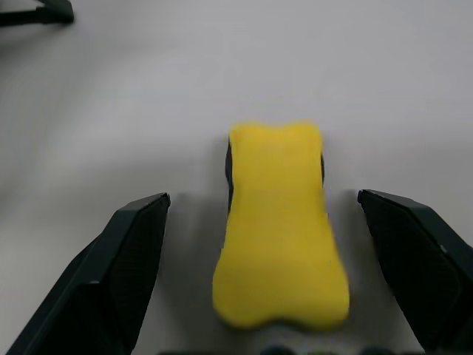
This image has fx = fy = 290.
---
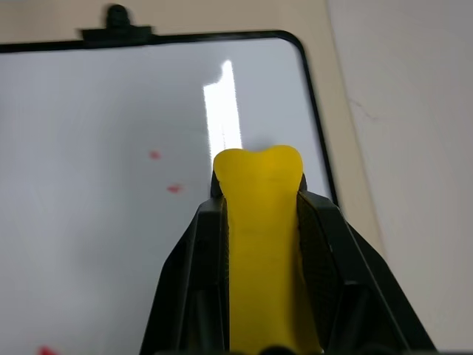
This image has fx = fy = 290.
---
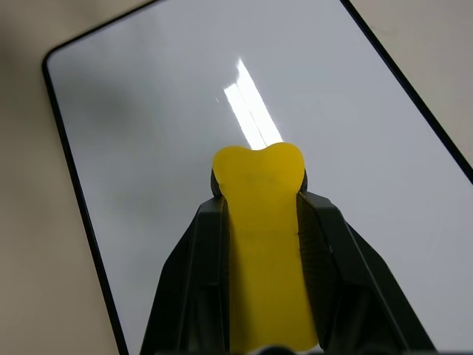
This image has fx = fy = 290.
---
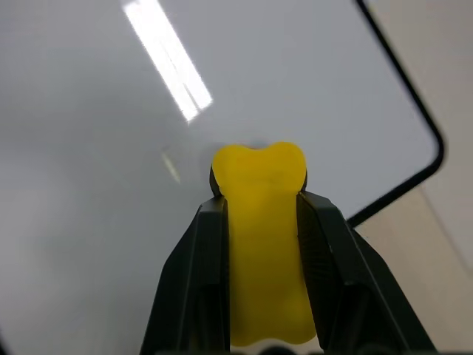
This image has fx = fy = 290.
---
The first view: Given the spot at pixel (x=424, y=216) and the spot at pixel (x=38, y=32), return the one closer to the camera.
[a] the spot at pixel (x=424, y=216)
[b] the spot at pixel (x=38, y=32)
a
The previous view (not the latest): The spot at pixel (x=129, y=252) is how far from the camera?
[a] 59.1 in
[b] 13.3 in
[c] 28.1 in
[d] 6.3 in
d
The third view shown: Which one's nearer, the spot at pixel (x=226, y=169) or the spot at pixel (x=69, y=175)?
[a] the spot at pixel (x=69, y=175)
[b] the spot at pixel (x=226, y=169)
b
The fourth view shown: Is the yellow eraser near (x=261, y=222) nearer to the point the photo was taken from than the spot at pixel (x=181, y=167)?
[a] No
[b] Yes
b
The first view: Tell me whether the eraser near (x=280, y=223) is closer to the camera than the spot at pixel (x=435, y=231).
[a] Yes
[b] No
b
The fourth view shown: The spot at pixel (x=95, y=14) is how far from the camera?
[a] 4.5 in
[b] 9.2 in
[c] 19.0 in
a
